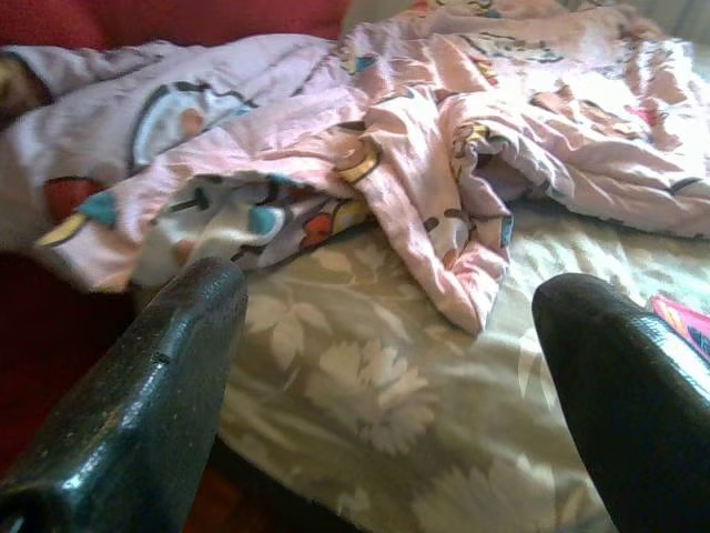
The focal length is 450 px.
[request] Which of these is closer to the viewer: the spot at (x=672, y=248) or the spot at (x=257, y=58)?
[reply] spot at (x=672, y=248)
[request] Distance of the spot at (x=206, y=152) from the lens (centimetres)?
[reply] 48.0
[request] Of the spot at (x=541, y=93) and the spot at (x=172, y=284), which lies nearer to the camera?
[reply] spot at (x=172, y=284)
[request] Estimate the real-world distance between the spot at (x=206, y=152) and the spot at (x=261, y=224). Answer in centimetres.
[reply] 14.5
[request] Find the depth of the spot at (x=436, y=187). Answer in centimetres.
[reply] 44.3
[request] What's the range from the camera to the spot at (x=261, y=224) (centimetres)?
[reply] 39.3
